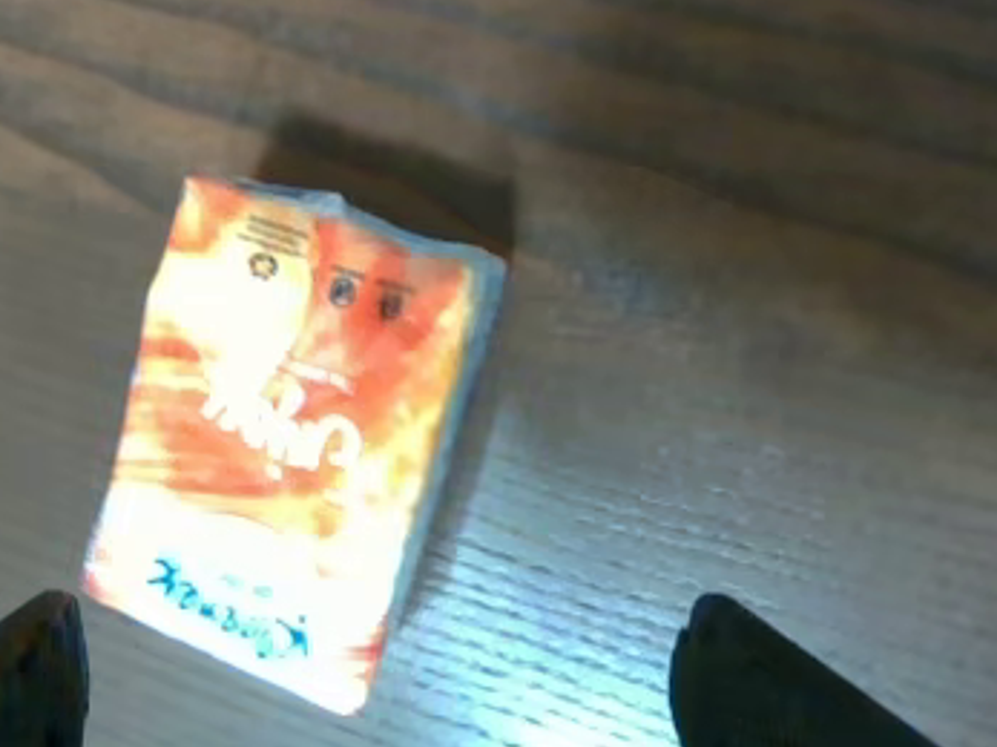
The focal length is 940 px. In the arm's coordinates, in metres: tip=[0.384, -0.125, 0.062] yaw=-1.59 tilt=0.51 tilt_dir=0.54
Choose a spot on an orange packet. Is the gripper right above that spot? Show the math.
Orange packet: at (317, 320)
Going straight down, the gripper lands at: (481, 499)
Error right in the picture ≈ -0.020 m
Error up in the picture ≈ 0.032 m
Picture right, in the arm's axes = (cos(yaw), sin(yaw)) = (cos(-1.59), sin(-1.59)) = (-0.019, -1.000)
Picture up, in the arm's axes = (-sin(yaw), cos(yaw)) = (1.000, -0.019)
Move = error right * picture right + error up * picture up = -0.020 * (-0.019, -1.000) + 0.032 * (1.000, -0.019) = (0.032, 0.019) m
New position = tip + move = (0.384, -0.125) + (0.032, 0.019) = (0.416, -0.106) m
Length of the move = sqrt(0.032^2 + 0.019^2) = 0.037 m
Lined up (within 0.02 m)? 0.037 >= 0.02, so no
